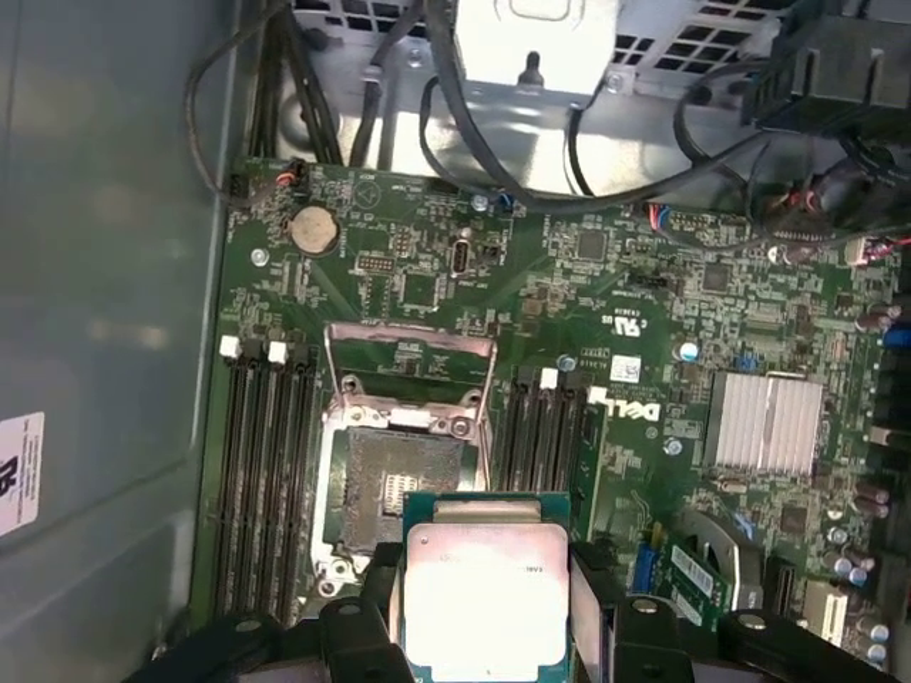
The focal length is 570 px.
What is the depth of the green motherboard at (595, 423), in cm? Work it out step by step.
Actual size ≈ 30.1 cm
Endpoints: (210, 389), (864, 448)
Size in pixels = √((864 - 210)² + (448 - 389)²) = 657 px
Distance from the camera = focal length × actual size / size in pixels = 570 × 30.1 / 657 = 26.1 cm
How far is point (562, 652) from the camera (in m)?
0.149
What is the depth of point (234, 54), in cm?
24.0
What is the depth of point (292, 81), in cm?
26.4
